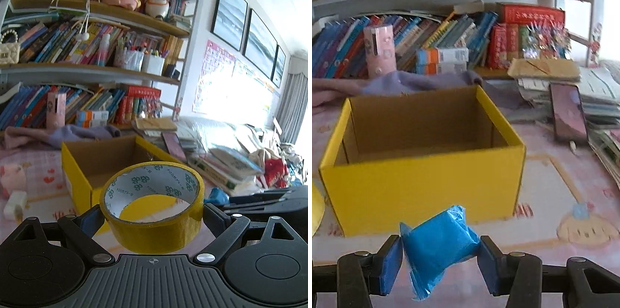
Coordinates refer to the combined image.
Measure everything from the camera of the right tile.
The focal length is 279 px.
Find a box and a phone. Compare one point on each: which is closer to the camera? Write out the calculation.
Box: at (421, 189), depth ≈ 32.7 cm
Phone: at (570, 113), depth ≈ 54.5 cm
Depths: 32.7 < 54.5
Answer: box
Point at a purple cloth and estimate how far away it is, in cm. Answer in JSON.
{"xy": [392, 85], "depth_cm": 67.7}
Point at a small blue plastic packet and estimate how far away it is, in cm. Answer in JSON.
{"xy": [438, 244], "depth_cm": 13.5}
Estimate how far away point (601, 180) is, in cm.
44.1
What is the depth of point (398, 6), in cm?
81.0
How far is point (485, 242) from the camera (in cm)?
13.1
